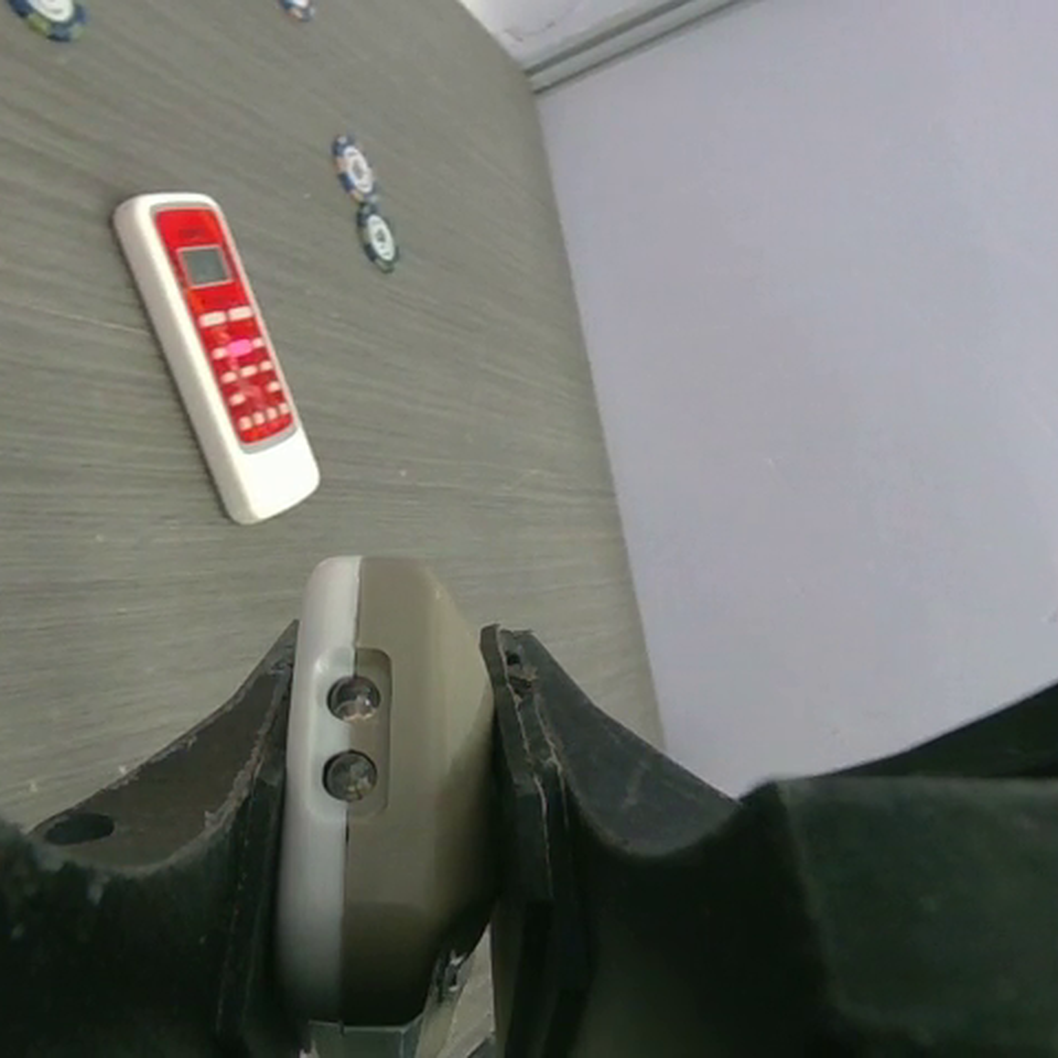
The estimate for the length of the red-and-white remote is 13 cm.
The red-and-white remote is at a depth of 37 cm.
